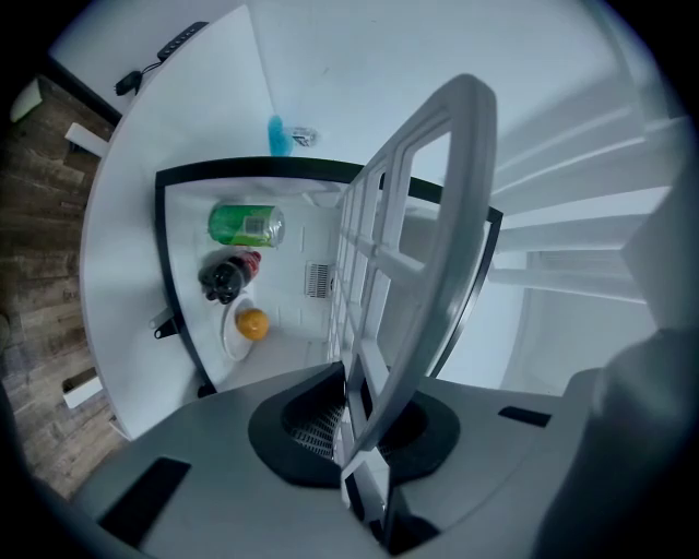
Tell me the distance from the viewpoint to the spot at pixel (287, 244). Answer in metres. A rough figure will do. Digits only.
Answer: 0.36
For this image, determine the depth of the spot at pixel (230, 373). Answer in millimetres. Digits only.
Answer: 280
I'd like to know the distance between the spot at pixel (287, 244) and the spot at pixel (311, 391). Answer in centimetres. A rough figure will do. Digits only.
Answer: 34
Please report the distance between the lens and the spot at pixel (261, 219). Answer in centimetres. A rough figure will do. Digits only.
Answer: 21
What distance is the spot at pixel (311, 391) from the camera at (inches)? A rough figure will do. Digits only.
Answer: 3
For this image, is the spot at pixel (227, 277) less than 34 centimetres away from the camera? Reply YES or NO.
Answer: YES
